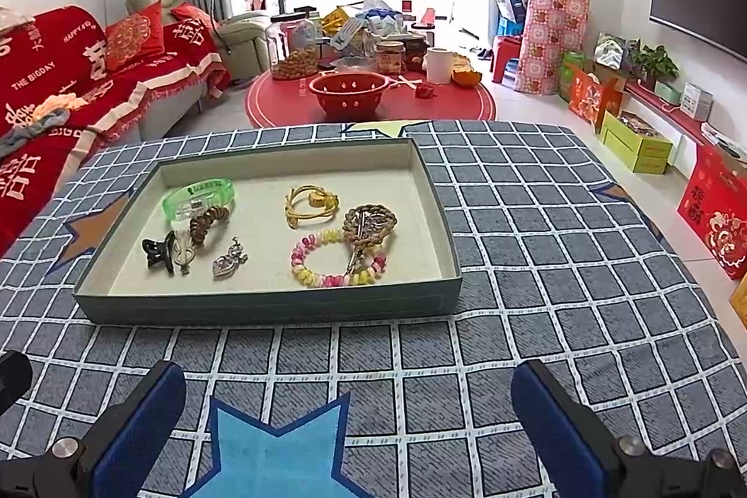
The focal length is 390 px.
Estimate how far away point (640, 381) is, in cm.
19.7
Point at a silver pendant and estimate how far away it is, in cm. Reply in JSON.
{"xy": [230, 259], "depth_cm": 30.2}
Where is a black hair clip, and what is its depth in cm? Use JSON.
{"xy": [159, 253], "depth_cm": 30.4}
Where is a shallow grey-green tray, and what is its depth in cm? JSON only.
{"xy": [270, 306], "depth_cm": 24.8}
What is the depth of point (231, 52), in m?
2.177
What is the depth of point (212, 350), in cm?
24.8
